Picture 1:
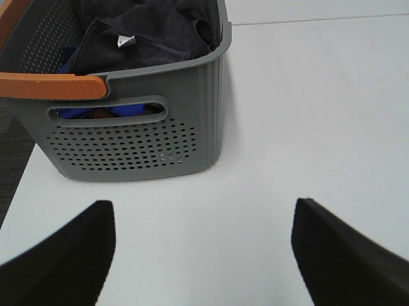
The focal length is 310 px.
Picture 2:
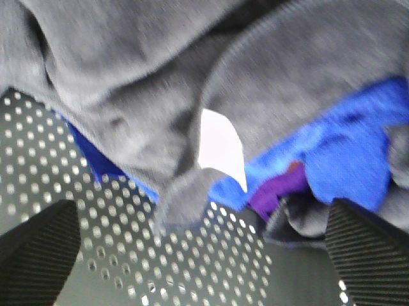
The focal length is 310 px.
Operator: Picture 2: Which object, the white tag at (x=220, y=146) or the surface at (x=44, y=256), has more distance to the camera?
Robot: the white tag at (x=220, y=146)
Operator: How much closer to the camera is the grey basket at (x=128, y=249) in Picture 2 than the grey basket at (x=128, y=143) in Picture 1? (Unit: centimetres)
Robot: 12.9 centimetres
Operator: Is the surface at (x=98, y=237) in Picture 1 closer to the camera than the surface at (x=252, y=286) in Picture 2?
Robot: yes
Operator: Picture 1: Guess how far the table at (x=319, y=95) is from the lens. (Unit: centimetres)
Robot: 53.2 centimetres
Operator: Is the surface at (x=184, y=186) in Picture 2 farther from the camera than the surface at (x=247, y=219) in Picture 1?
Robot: no
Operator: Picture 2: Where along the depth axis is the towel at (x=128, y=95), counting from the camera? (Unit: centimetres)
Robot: 18.1 centimetres
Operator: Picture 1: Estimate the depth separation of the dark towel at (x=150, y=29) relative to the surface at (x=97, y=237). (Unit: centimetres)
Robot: 43.7 centimetres
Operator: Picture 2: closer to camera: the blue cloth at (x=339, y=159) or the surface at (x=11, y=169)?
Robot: the blue cloth at (x=339, y=159)
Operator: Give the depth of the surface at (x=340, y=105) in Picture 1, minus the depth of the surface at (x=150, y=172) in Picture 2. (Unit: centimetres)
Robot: 26.6 centimetres
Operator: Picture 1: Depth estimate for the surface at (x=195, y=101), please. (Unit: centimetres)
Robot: 33.3 centimetres
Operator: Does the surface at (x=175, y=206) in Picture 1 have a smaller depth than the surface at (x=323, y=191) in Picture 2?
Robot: no
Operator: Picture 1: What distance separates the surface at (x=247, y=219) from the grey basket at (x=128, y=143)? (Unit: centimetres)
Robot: 17.4 centimetres
